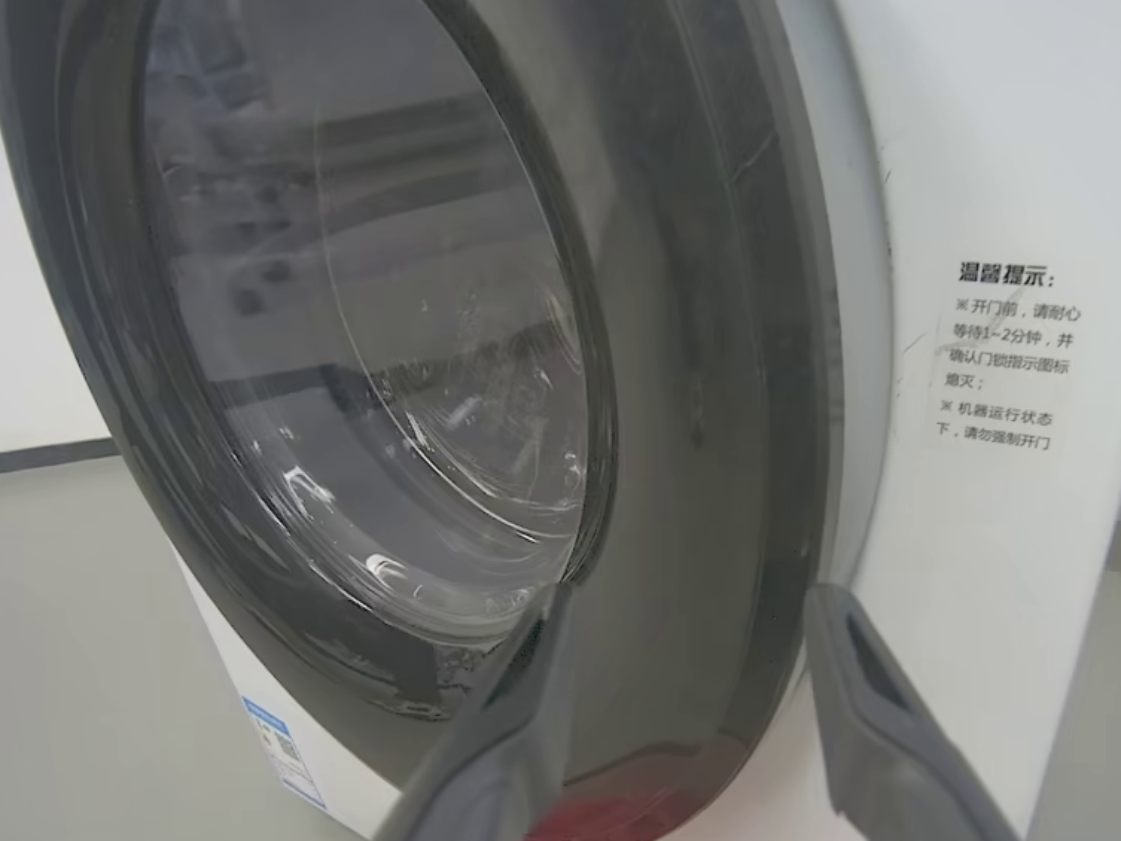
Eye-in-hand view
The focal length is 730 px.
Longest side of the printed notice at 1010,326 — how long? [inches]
1.8 inches

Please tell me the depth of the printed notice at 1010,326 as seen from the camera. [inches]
6.8 inches

